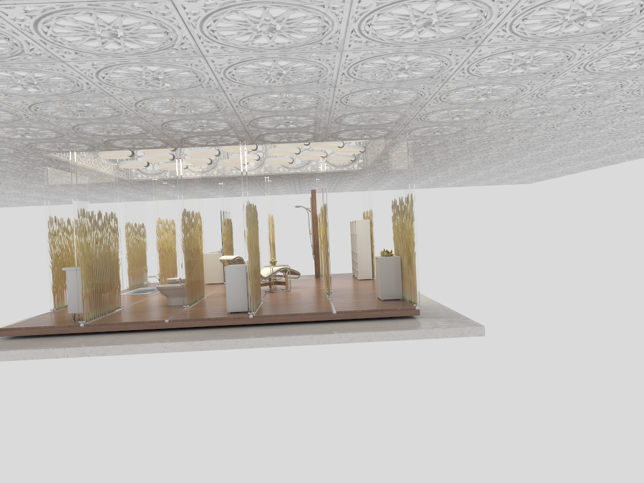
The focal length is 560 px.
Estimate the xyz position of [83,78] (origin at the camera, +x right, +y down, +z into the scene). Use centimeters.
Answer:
(-233, -159, 544)

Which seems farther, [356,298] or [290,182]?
[290,182]

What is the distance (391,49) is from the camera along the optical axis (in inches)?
198

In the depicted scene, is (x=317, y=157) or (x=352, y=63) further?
(x=317, y=157)

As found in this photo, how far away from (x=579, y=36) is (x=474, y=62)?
978 millimetres

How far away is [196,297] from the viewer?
1034 cm

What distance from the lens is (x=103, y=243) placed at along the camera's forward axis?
917cm

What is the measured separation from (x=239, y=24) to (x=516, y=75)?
10.8ft

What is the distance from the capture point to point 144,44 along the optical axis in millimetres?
4611

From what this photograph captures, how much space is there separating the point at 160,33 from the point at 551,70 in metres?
4.05

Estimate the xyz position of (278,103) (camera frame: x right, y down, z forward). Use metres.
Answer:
(-0.53, -1.69, 6.85)

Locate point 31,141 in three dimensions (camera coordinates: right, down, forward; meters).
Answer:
(-4.43, -1.53, 8.52)

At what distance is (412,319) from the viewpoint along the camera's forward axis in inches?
328

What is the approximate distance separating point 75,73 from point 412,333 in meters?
5.00

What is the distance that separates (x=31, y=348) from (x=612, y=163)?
15330 mm

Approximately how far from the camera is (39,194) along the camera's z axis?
1693cm

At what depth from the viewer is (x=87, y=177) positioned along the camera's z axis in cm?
864

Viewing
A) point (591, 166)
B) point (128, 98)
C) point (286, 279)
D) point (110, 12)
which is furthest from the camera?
point (591, 166)

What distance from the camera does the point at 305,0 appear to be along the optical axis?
3.89 metres

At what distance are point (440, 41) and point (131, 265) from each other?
11.6 meters

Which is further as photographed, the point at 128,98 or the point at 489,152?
the point at 489,152

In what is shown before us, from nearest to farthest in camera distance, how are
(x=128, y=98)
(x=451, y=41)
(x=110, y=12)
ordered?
(x=110, y=12) < (x=451, y=41) < (x=128, y=98)

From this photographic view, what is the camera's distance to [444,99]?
7.06 metres
